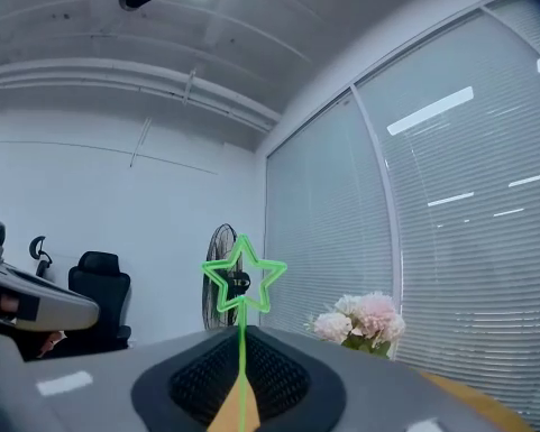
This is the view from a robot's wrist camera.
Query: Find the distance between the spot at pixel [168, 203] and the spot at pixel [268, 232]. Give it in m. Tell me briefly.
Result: Approximately 1.0m.
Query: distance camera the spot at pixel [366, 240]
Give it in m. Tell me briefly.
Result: About 0.9m from the camera.
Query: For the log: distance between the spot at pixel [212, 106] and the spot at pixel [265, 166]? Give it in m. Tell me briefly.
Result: Straight line: 0.9m.
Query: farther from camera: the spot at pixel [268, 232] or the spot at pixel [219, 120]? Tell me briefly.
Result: The spot at pixel [219, 120], I'd say.
